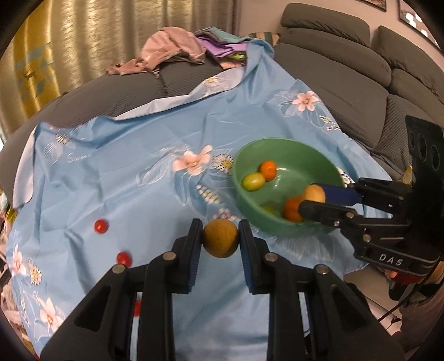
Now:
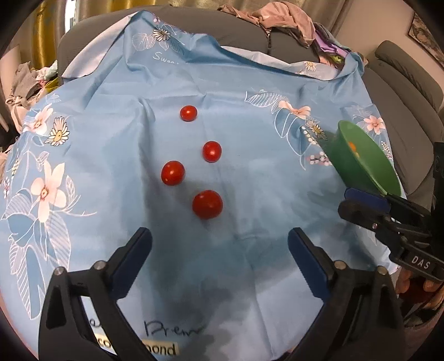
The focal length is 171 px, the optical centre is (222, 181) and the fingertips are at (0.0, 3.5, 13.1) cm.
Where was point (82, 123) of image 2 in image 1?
[43, 263]
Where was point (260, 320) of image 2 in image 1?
out of view
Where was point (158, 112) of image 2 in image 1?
[82, 233]
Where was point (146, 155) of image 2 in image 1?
[85, 282]
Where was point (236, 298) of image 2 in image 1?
out of view
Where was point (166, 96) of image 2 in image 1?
[81, 218]
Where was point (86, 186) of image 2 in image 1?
[68, 309]
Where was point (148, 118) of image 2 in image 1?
[77, 245]
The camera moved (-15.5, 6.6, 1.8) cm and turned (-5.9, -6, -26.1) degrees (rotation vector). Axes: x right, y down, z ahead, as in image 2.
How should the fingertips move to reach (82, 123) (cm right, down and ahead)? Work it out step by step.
Same point in image 1: (43, 263)
Lens distortion: too large to triangulate
Depth by eye: about 19.3 cm
Right of the camera: about -22.7 cm
Down from the camera: about -9.3 cm
From the fingertips = (right, down, depth) - fingertips = (-22.7, -9.3, 19.3) - (0.0, 3.5, 13.1) = (-22.7, -12.8, 6.2) cm
Between the fingers? no
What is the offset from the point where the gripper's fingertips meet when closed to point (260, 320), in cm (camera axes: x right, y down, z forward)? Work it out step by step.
Same point in image 1: out of view, so can't triangulate
Depth by eye: about 11.7 cm
Right of the camera: about 3.6 cm
Down from the camera: about 13.0 cm
From the fingertips = (right, down, depth) - fingertips = (3.6, 13.0, 11.7) - (0.0, 3.5, 13.1) = (3.6, 9.5, -1.4) cm
Between the fingers? no
